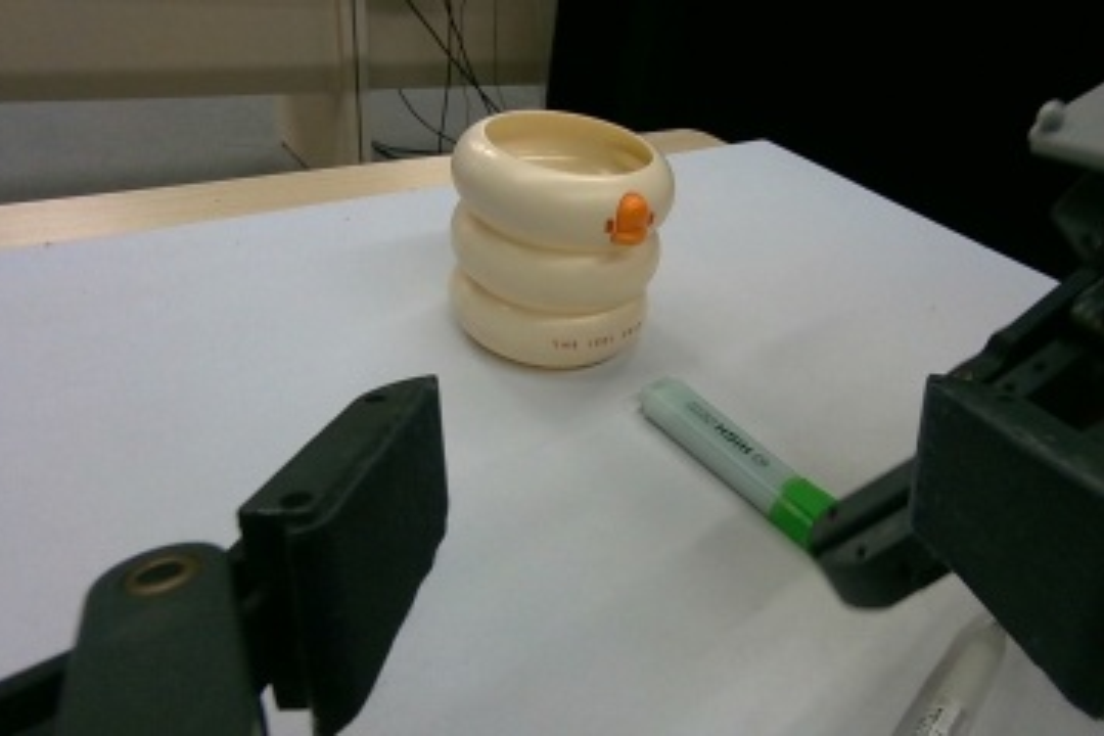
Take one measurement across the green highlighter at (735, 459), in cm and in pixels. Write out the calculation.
Physical span ≈ 2.2 cm
Opposite edges: (721, 479), (751, 440)
Apparent span = √((751 − 721)² + (479 − 440)²) = 49 px
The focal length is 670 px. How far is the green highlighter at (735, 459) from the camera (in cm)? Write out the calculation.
Depth = focal length × physical span / apparent span = 670 × 2.2 / 49 = 30.1 cm
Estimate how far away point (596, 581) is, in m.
0.239
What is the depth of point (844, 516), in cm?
17.7
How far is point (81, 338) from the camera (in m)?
0.287
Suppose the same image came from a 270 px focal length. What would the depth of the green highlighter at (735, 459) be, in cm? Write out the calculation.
Depth = focal length × physical span / apparent span = 270 × 2.2 / 49 = 12.1 cm
